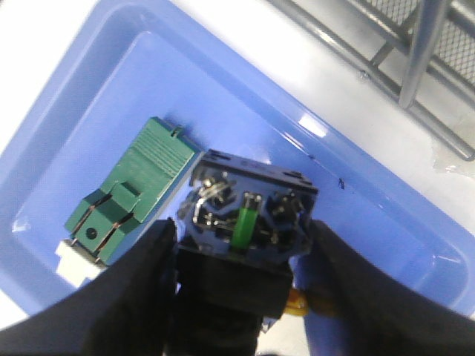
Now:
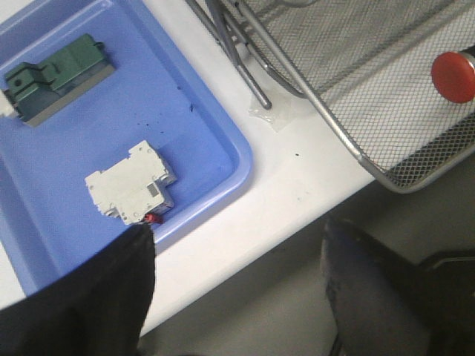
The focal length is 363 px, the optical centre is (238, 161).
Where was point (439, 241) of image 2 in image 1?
out of view
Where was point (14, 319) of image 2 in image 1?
on the gripper
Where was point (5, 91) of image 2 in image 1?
[73, 244]
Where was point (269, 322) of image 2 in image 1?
hidden
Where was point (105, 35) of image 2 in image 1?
[166, 101]
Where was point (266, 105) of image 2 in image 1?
[466, 156]
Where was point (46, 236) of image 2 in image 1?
out of view
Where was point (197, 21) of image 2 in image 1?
[301, 38]
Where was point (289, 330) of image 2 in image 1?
hidden
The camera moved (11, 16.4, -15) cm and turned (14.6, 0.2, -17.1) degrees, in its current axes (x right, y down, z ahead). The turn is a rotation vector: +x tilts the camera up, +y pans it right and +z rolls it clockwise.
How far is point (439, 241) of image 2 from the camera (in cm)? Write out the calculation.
Match in image 1: out of view, so can't triangulate
Estimated depth ≈ 97.6 cm
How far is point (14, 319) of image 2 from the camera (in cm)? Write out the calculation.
Match in image 1: it moves with the camera, so can't triangulate
Estimated depth ≈ 6.5 cm
